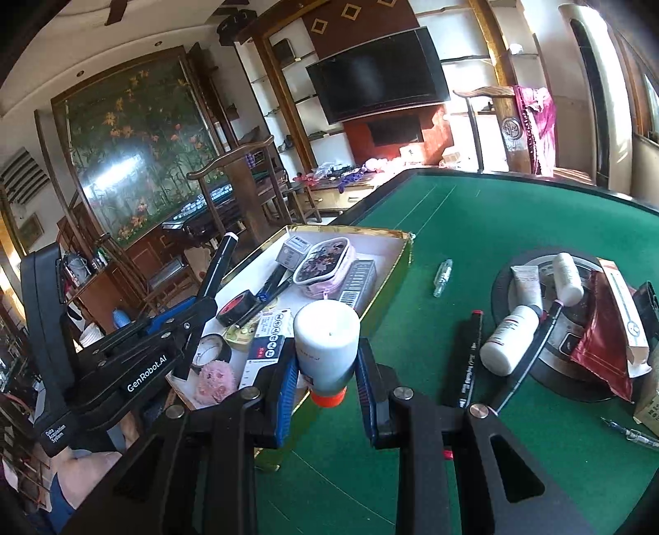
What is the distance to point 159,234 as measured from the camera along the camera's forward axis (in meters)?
2.34

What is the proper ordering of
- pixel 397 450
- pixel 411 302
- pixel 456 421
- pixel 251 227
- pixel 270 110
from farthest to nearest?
pixel 270 110 > pixel 251 227 > pixel 411 302 > pixel 397 450 > pixel 456 421

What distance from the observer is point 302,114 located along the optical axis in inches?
93.03

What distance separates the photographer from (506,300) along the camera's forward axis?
8.87 inches

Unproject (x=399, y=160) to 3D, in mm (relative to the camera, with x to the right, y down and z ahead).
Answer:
(679, -1113, 2121)

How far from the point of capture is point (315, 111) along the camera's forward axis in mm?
2260

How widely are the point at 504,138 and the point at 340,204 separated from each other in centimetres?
176.4

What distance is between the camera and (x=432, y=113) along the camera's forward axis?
1.66m

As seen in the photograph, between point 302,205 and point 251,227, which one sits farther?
point 302,205

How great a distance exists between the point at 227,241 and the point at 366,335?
16.2cm

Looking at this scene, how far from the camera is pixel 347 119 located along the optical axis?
2.06 meters

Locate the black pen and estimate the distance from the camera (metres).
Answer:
(473, 353), 0.184 metres

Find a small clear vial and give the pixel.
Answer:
(442, 276)

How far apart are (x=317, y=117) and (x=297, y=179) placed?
74.6 centimetres

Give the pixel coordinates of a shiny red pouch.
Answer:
(601, 337)

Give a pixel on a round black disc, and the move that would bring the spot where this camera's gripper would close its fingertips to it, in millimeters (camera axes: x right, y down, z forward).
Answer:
(502, 280), offset (208, -36, 120)

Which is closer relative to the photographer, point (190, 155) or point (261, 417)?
point (261, 417)

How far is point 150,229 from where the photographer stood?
2299mm

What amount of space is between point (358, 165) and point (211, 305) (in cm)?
259.8

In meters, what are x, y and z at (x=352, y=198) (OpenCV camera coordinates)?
(0.239, -0.754, 2.268)

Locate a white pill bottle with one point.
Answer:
[511, 340]

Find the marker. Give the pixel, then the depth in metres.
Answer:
[217, 264], 0.212 metres

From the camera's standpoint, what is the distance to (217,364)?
23.2 centimetres
